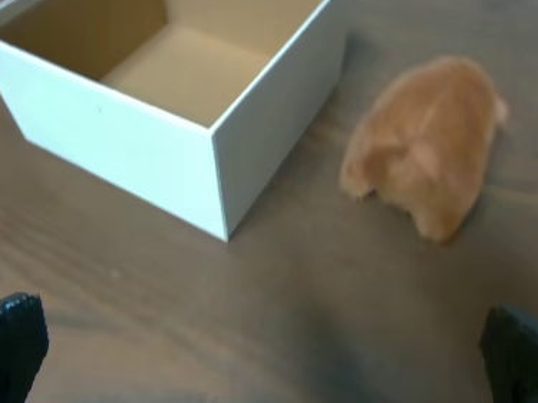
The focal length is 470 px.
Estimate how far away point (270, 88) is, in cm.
26.5
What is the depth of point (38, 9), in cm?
31.7
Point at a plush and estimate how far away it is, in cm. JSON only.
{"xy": [418, 148], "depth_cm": 26.4}
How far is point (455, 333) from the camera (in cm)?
26.2
